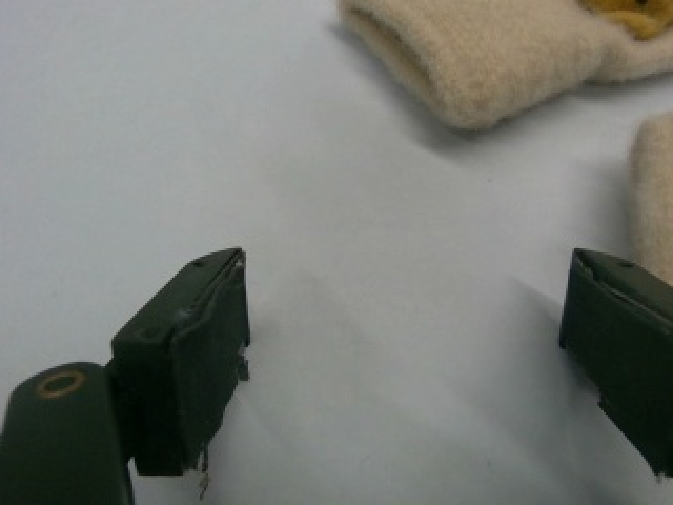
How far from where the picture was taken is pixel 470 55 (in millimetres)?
119

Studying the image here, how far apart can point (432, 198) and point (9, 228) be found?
11.3 centimetres

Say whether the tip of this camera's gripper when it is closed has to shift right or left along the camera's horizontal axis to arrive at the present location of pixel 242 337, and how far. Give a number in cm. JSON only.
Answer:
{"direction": "left", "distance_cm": 3.6}

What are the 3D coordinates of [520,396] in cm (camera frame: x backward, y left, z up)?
(-9.7, -4.0, -3.1)

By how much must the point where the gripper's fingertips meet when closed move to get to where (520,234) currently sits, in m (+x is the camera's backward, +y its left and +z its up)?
(-0.005, -0.032, 0.011)

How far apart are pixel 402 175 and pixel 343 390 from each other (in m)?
0.061

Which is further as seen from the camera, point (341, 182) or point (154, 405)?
point (341, 182)

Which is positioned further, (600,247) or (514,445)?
(600,247)

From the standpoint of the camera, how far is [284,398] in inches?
3.94

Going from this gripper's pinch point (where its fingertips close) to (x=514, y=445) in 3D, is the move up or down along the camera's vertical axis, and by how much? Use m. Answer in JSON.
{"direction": "down", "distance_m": 0.033}

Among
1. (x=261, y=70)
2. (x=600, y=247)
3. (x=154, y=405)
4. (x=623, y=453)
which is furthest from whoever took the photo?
(x=261, y=70)

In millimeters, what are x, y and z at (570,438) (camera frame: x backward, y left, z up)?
(-92, -49, -39)

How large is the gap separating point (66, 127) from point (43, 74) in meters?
0.028

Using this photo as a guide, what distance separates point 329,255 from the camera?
117mm

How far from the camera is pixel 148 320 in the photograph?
0.067 meters

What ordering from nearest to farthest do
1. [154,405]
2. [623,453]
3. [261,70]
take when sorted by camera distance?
[154,405] → [623,453] → [261,70]

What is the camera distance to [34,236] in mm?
125

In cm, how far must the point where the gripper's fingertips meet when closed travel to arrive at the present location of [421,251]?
0.9

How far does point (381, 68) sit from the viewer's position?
0.491 feet

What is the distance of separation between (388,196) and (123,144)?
8.0cm

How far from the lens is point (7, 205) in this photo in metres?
0.130

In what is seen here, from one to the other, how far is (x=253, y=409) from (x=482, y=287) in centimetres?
6.0

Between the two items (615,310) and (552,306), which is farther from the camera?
(552,306)

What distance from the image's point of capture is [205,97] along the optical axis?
14.7cm

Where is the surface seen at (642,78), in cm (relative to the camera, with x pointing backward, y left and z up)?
(-14.3, -10.1, 5.7)

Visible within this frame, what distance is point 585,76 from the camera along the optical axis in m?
0.130

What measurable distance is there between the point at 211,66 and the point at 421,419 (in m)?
0.128
